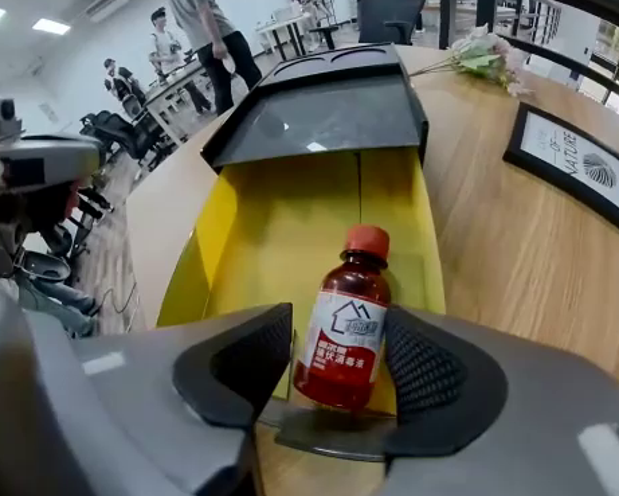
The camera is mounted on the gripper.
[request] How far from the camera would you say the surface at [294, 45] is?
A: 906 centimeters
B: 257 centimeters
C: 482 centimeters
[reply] B: 257 centimeters
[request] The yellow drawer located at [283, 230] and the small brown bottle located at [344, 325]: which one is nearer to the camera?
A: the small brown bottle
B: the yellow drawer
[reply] A: the small brown bottle
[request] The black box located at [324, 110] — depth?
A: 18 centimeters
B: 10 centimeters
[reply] A: 18 centimeters
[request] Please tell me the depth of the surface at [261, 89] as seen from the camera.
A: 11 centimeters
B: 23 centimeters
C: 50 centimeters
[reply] B: 23 centimeters
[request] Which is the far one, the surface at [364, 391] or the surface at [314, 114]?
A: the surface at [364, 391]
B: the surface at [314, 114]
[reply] B: the surface at [314, 114]
